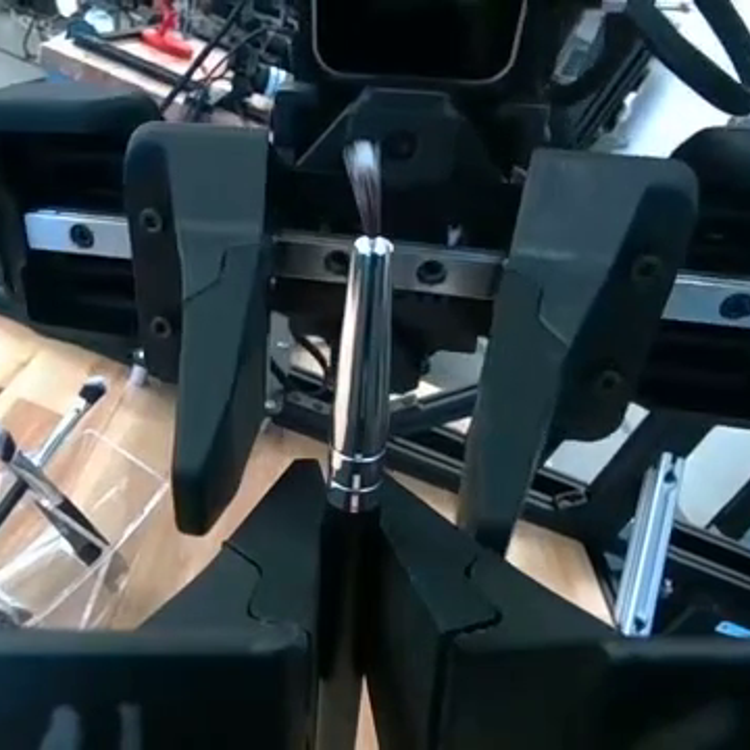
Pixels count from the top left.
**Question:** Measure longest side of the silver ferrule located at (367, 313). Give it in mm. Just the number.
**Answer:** 35

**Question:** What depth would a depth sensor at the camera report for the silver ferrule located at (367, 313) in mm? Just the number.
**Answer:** 85

